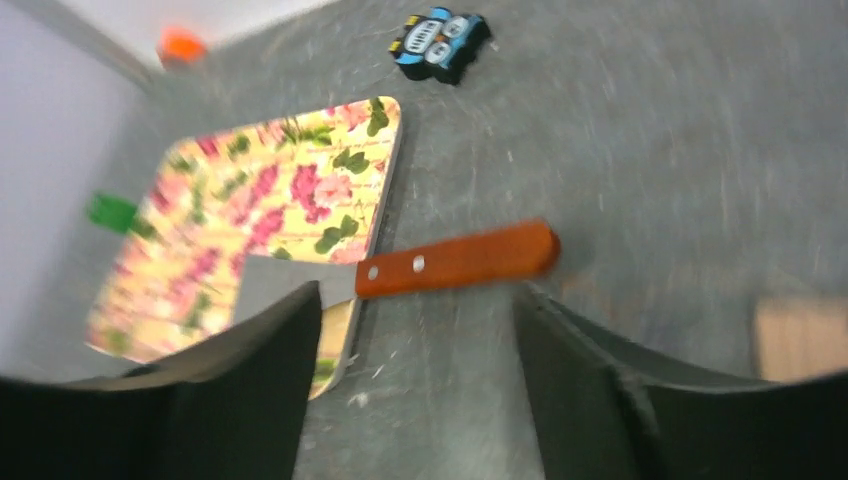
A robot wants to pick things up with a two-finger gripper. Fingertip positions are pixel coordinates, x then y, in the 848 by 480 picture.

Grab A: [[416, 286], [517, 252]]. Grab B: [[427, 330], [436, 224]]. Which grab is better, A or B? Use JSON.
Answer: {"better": "B", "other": "too_narrow"}

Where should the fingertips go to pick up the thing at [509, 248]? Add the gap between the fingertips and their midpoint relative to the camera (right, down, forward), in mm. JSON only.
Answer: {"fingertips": [[445, 313], [450, 235]], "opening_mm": 44, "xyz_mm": [14, 17, 234]}

